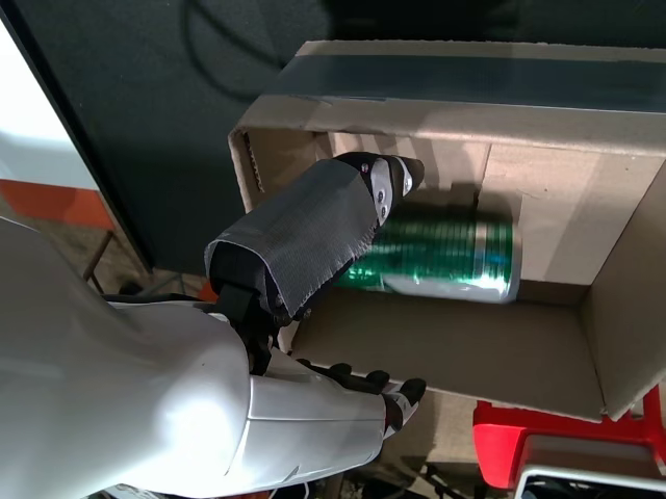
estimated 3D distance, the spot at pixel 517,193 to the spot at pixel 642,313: 3.9 inches.
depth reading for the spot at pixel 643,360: 8.9 inches.
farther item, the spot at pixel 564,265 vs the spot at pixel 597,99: The spot at pixel 564,265.
